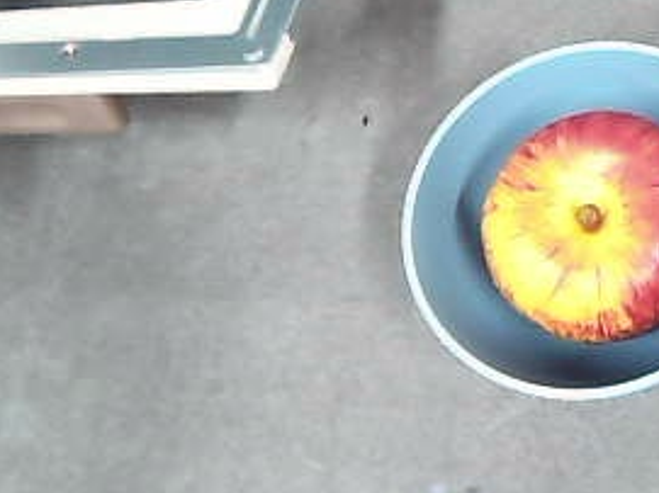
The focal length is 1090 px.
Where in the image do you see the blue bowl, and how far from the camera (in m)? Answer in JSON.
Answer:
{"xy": [455, 258], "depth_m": 0.377}

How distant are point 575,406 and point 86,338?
0.682 feet

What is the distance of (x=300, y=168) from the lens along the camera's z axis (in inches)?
17.98

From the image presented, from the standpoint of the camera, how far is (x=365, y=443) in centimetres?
40.8

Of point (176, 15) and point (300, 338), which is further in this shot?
point (300, 338)

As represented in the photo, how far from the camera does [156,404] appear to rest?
446 mm

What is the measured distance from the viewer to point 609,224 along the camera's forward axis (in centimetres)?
33.7

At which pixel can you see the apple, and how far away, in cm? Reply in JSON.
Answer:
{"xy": [594, 224], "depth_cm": 33.8}

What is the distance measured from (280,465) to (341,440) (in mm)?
26

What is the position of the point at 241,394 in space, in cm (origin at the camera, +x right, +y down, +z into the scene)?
(-3.4, 5.9, 43.4)

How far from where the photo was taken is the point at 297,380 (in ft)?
1.40

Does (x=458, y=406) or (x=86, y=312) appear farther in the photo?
(x=86, y=312)

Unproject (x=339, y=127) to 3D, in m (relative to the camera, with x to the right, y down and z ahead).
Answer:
(0.004, -0.049, 0.456)

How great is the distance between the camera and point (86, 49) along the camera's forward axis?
403 mm

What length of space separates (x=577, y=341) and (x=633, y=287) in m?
0.04

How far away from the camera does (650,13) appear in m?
0.42

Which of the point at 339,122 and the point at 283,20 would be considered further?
the point at 339,122

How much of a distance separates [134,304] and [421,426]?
0.451 ft

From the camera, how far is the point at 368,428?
0.41 meters
